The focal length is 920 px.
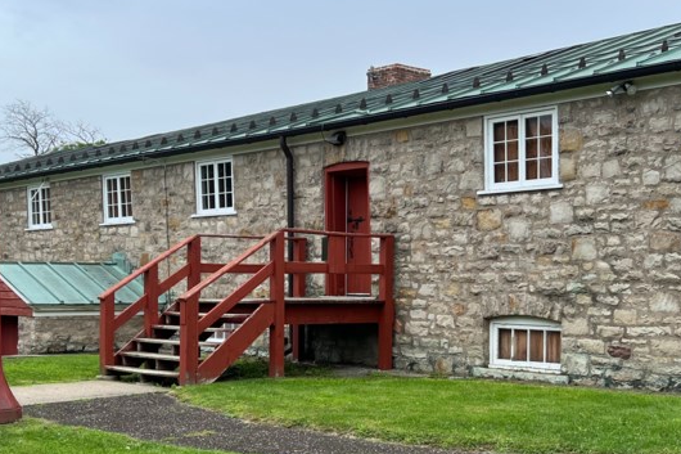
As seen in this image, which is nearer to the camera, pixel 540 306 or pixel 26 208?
pixel 540 306

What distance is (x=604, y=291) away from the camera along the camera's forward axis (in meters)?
11.3

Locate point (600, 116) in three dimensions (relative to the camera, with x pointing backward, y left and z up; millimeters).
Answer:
(-11491, -3116, 1332)

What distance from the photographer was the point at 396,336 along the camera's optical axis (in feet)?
44.2

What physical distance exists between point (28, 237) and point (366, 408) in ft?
47.0

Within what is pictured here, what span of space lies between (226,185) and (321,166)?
244 centimetres

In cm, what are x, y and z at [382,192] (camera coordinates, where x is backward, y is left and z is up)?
(-1364, -60, 51)

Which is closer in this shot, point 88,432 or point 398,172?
point 88,432

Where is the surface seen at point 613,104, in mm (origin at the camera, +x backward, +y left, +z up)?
(-11387, -3236, 1456)

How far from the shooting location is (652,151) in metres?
11.0

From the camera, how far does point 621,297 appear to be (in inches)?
441

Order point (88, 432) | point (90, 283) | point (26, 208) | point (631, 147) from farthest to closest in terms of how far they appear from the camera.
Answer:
1. point (26, 208)
2. point (90, 283)
3. point (631, 147)
4. point (88, 432)

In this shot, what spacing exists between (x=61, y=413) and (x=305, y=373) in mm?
4542

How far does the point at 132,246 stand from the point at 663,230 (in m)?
10.6

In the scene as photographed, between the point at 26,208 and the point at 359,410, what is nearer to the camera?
the point at 359,410

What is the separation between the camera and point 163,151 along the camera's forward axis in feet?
55.4

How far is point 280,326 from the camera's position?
12406mm

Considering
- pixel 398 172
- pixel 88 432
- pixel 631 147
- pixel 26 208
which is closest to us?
pixel 88 432

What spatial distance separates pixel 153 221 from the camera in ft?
57.6

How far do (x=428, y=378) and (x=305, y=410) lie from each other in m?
3.65

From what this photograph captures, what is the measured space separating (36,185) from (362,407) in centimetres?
1408

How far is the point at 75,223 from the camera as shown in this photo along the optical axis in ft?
64.7

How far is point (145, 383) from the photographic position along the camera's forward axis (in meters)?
11.6
